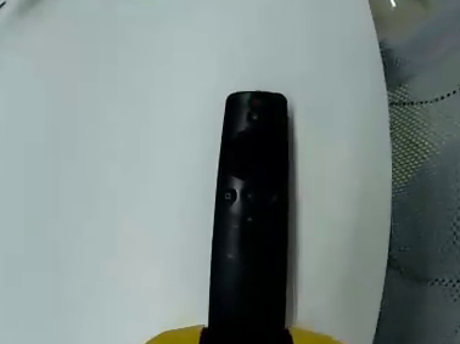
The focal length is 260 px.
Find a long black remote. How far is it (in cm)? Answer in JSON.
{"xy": [248, 287], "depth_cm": 11.2}
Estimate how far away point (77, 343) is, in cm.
13.0
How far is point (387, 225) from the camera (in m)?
0.139
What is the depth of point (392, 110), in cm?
17.1
